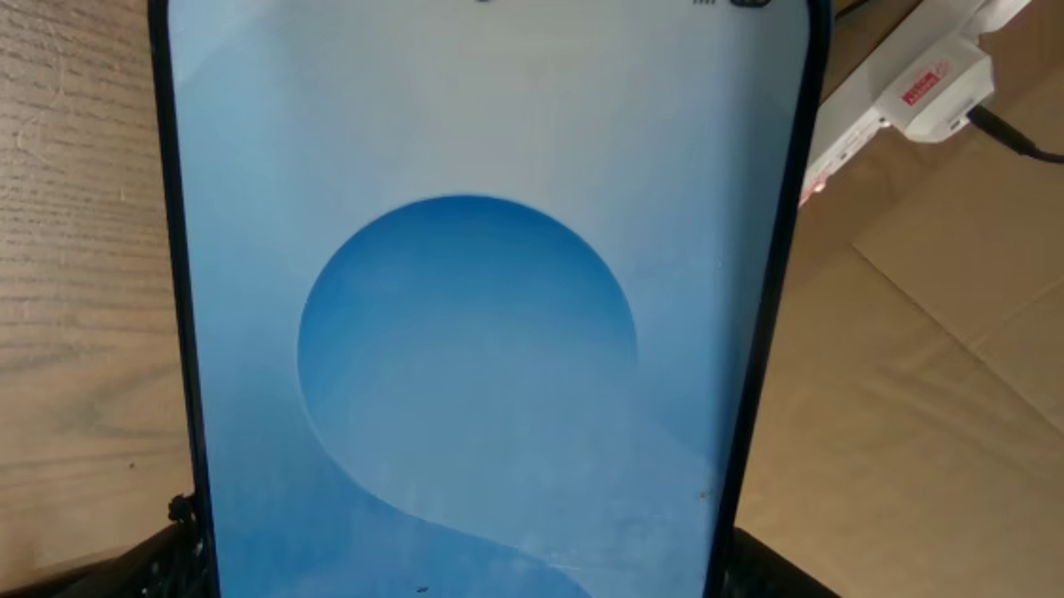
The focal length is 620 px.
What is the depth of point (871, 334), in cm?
73.9
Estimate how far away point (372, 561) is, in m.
0.09
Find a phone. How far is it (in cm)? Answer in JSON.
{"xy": [481, 178], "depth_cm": 7.1}
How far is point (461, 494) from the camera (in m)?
0.08
